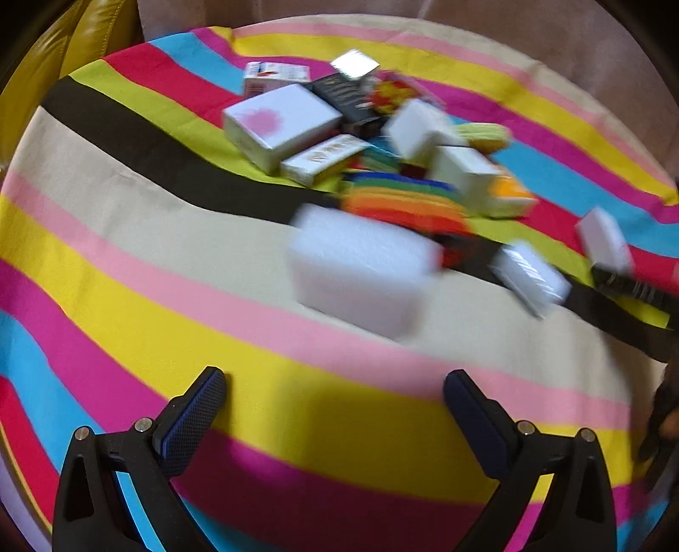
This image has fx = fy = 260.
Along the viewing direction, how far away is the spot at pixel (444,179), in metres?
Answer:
~0.161 m
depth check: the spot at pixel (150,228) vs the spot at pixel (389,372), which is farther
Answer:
the spot at pixel (150,228)
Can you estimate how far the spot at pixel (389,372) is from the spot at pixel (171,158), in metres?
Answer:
~0.213 m
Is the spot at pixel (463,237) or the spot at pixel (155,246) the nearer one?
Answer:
the spot at pixel (463,237)
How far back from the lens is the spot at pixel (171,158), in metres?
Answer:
~0.156 m
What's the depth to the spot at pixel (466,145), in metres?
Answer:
~0.153 m
